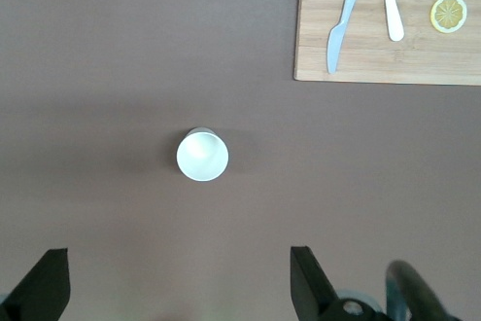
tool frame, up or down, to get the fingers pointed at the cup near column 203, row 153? down
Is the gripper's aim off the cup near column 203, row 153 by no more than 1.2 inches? no
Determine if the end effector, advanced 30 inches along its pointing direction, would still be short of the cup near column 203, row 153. no
